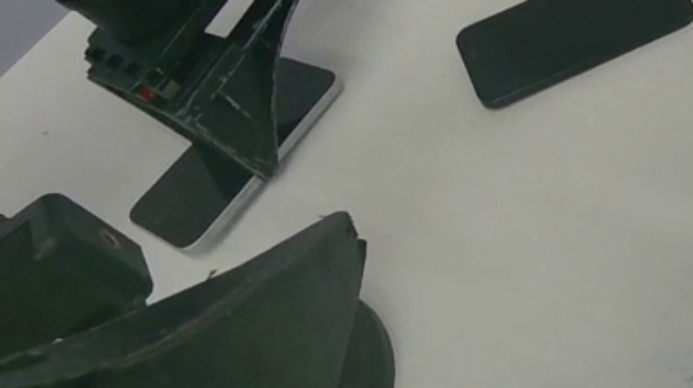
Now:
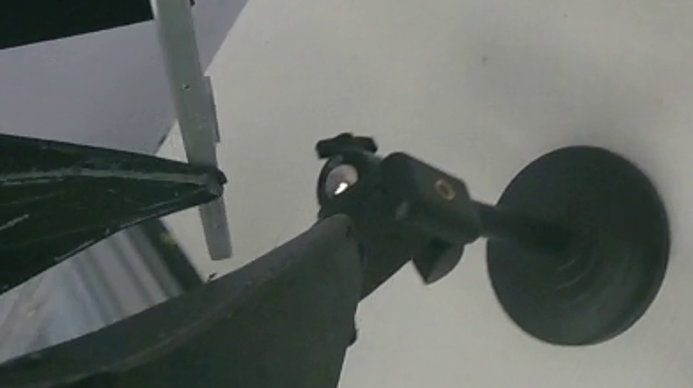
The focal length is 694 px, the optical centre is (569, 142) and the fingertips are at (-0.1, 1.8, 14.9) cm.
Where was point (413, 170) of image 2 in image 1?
[69, 213]
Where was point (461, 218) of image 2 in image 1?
[126, 273]
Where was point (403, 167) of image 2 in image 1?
[58, 207]
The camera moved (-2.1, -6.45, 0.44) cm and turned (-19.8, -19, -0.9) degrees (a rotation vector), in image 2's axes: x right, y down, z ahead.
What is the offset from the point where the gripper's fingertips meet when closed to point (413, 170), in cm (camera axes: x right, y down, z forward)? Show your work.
Same point in image 1: (69, 213)
Lens distortion: small
Without the rotation = (69, 213) rotated by (19.8, 19, 0.9) degrees = (354, -30)
Disparity in y = -30 − 170 = -200 px
Pixels from centre = -30 − 142 = -172 px
Depth = (focal length × move down − pixels from centre × move ahead) ÷ disparity = (694 × (-6.45) − (-172) × 0.44) ÷ (-200) = (-4476.3 − (-75.68)) ÷ (-200) = -4400.62 ÷ (-200) = 22.0 cm
Right of the camera = (x − centre x) × depth ÷ focal length = (413 − 569) × 22.0 ÷ 694 = -4.9 cm
Down from the camera = (y − centre y) × depth ÷ focal length = (170 − 142) × 22.0 ÷ 694 = 0.9 cm
From the fingertips = (right, down, depth) − fingertips = (-4.9, 0.9, 22.0) − (-0.1, 1.8, 14.9) = (-4.8, -0.9, 7.1) cm
Between the fingers? no
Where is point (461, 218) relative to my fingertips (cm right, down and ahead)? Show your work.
Same point in image 1: (126, 273)
Lens distortion: small
Without the rotation = (126, 273) rotated by (19.8, 19, 0.9) degrees = (404, 23)
Disparity in y = 23 − 218 = -195 px
Pixels from centre = 23 − 142 = -119 px
Depth = (focal length × move down − pixels from centre × move ahead) ÷ disparity = (694 × (-6.45) − (-119) × 0.44) ÷ (-195) = (-4476.3 − (-52.36)) ÷ (-195) = -4423.94 ÷ (-195) = 22.7 cm
Right of the camera = (x − centre x) × depth ÷ focal length = (461 − 569) × 22.7 ÷ 694 = -3.5 cm
Down from the camera = (y − centre y) × depth ÷ focal length = (218 − 142) × 22.7 ÷ 694 = 2.5 cm
From the fingertips = (right, down, depth) − fingertips = (-3.5, 2.5, 22.7) − (-0.1, 1.8, 14.9) = (-3.4, 0.7, 7.8) cm
Between the fingers? no
